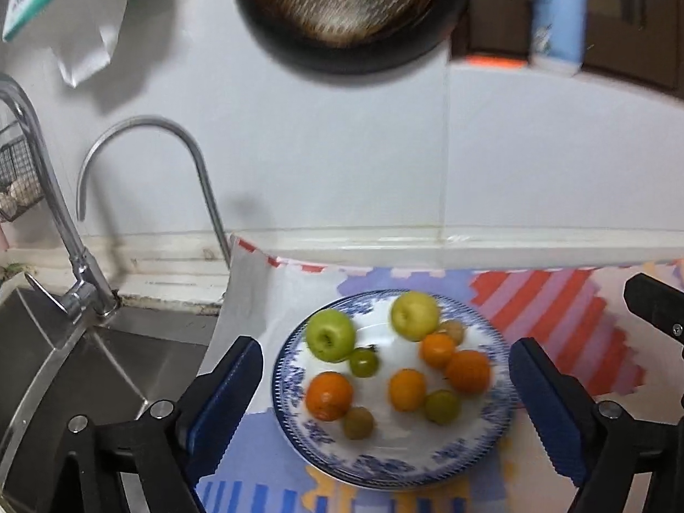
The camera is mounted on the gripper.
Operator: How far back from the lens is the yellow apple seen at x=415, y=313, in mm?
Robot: Approx. 304 mm
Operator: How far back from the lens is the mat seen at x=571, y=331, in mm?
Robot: Approx. 323 mm
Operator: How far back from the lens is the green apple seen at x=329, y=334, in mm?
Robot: Approx. 286 mm
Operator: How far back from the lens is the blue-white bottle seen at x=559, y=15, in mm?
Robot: Approx. 254 mm
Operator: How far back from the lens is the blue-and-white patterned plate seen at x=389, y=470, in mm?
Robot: Approx. 208 mm
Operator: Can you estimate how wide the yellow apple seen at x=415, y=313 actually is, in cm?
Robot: Approx. 4.7 cm
